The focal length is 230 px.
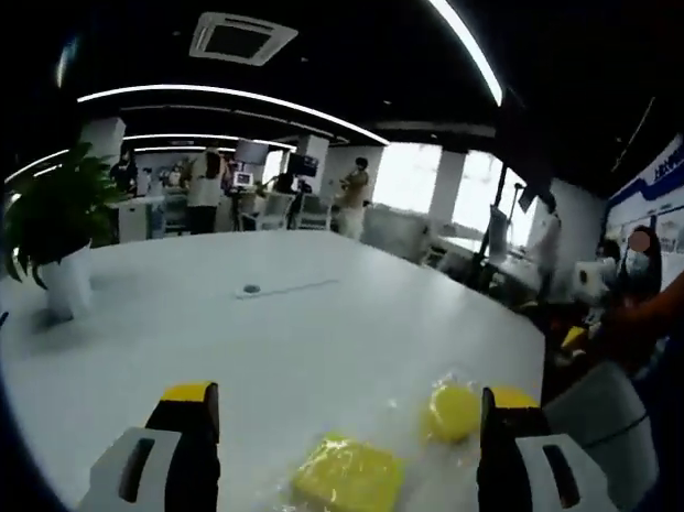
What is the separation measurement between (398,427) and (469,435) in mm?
101

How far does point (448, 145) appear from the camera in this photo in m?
4.277

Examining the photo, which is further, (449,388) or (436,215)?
(436,215)

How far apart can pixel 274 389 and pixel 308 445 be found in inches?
3.52

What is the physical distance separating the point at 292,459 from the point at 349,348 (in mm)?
216

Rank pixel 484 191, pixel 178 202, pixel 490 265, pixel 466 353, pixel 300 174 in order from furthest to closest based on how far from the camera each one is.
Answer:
pixel 484 191 > pixel 300 174 > pixel 178 202 > pixel 490 265 > pixel 466 353

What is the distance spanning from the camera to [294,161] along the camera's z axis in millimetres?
3283

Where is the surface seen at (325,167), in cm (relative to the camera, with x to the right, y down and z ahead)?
(-49.8, -260.3, 654.1)

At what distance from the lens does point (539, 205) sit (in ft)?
9.609

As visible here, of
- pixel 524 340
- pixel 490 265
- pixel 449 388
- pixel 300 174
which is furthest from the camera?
pixel 300 174

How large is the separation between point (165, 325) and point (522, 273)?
1.202 m

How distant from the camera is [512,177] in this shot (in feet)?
10.426

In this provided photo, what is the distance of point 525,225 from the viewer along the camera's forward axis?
10.290 ft

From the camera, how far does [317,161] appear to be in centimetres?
354.1

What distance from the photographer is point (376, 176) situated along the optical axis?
5.518 metres

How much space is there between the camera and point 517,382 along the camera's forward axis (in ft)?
0.960

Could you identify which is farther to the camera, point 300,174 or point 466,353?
point 300,174

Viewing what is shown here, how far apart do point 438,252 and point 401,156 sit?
3.585 metres

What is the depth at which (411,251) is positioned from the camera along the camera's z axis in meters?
1.567

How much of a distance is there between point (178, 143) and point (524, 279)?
7.032 m

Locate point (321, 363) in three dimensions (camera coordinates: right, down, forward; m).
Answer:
(-0.032, 0.156, 0.313)

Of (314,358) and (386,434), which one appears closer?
(386,434)

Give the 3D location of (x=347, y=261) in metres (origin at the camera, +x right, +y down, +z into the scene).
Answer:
(0.020, 0.020, 0.827)
